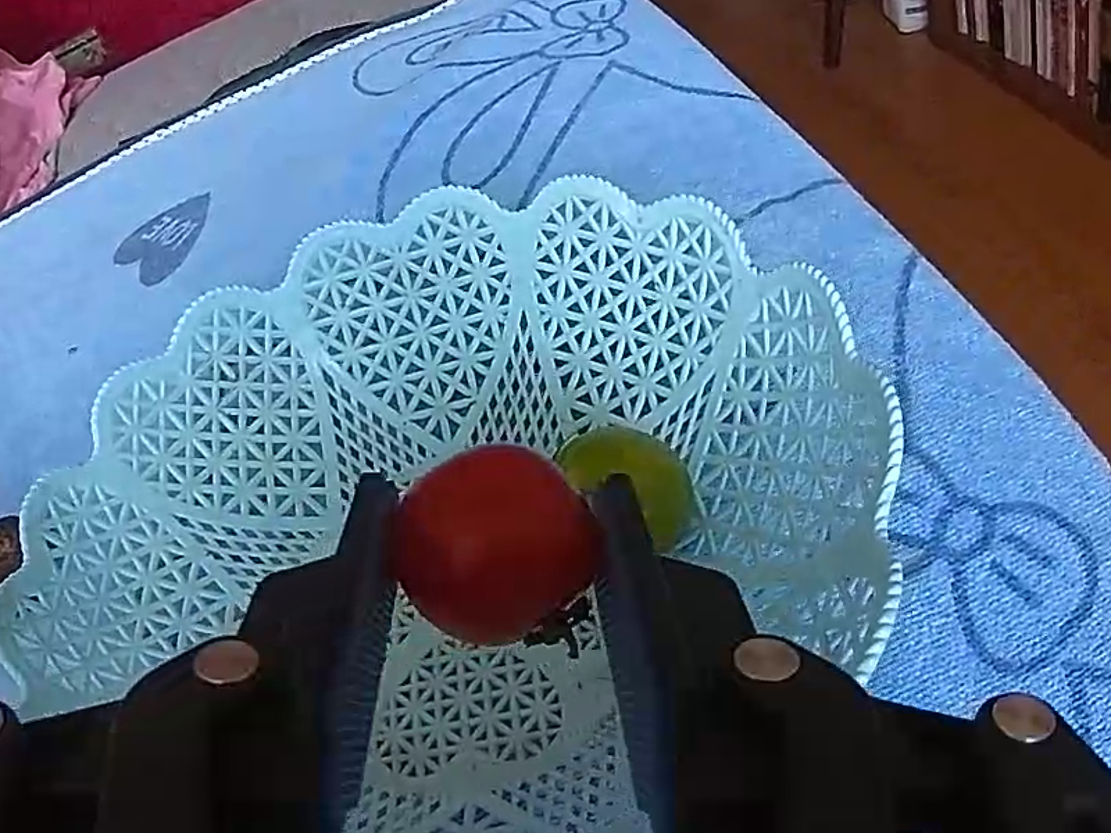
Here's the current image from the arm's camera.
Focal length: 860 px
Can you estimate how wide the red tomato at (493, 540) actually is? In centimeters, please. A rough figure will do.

Just about 3 cm.

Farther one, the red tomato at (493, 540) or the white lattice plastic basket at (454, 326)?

That's the white lattice plastic basket.

